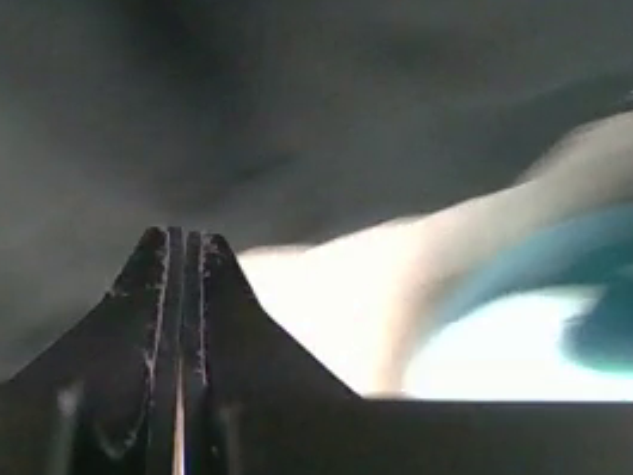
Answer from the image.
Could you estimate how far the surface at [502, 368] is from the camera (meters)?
Estimated at 0.244 m.

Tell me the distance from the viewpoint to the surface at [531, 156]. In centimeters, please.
It's about 22.4 cm away.

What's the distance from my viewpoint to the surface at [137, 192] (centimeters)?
Roughly 21.0 cm.

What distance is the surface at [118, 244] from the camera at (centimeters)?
22.2 cm from the camera.

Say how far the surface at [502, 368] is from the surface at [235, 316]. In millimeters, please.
roughly 154 mm

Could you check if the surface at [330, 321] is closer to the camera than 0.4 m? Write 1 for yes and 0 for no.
1

